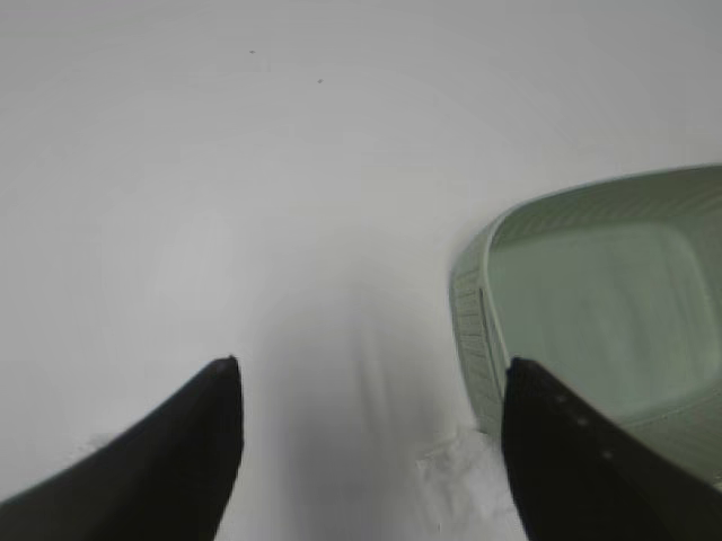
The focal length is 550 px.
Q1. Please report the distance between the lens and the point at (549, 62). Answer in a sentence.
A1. From the lens, the point at (549, 62) is about 39.0 cm away.

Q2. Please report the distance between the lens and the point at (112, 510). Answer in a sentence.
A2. From the lens, the point at (112, 510) is about 6.6 cm away.

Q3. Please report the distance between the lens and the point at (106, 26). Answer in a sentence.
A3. From the lens, the point at (106, 26) is about 34.0 cm away.

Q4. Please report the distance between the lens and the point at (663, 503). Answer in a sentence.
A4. From the lens, the point at (663, 503) is about 6.9 cm away.

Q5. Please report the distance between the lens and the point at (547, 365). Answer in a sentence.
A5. From the lens, the point at (547, 365) is about 34.8 cm away.

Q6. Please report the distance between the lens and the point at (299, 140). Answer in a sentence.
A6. From the lens, the point at (299, 140) is about 35.0 cm away.

